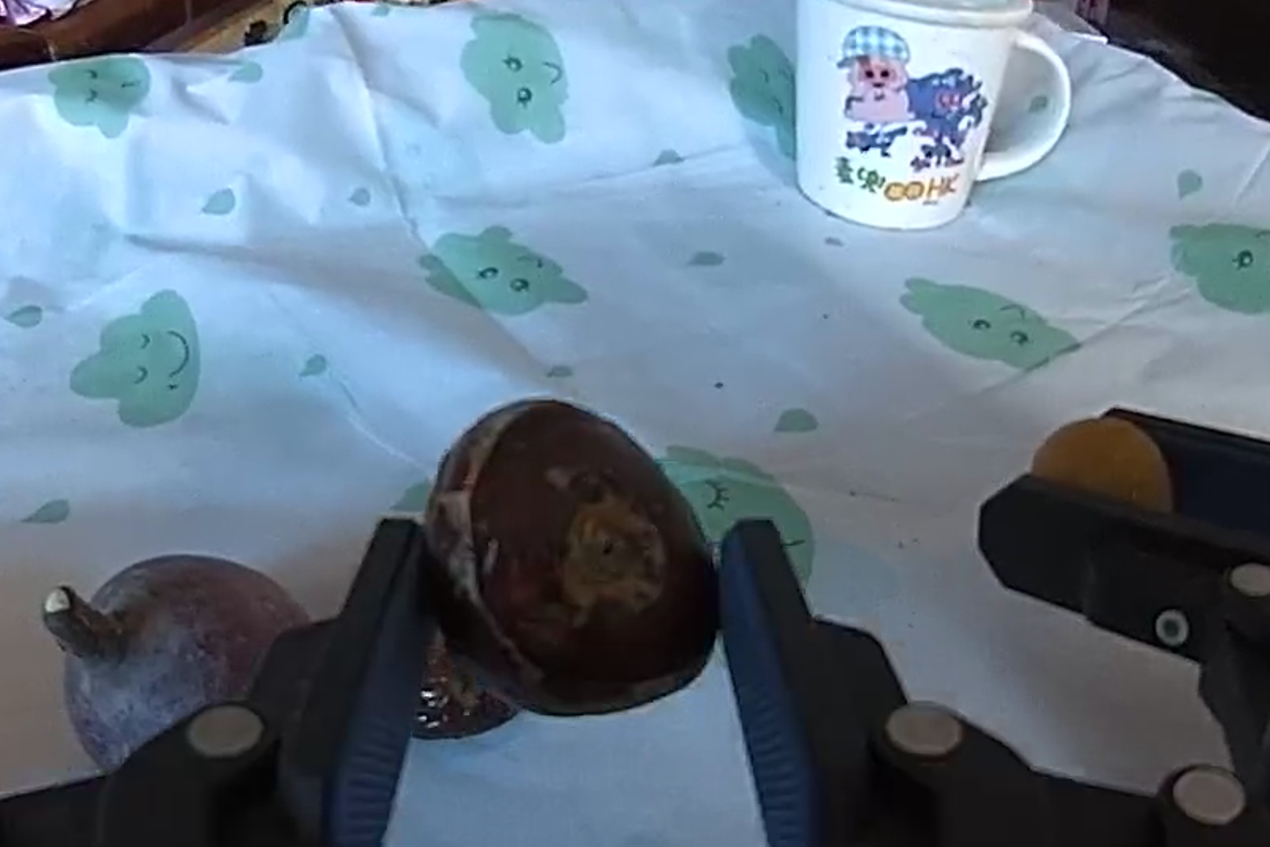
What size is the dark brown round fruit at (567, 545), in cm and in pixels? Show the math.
Actual span ~ 3.8 cm
Edges: (550, 400), (587, 712)
Span in pixels = sqrt((587 - 550)**2 + (712 - 400)**2) = 314 px
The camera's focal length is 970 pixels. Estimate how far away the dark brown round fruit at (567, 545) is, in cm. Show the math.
Depth = focal length * actual span / span in pixels = 970 * 3.8 / 314 = 11.7 cm
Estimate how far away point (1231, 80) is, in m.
1.374
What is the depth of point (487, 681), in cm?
10.8
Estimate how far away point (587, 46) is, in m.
0.417
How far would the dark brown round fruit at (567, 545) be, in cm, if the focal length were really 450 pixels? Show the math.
Depth = focal length * actual span / span in pixels = 450 * 3.8 / 314 = 5.4 cm
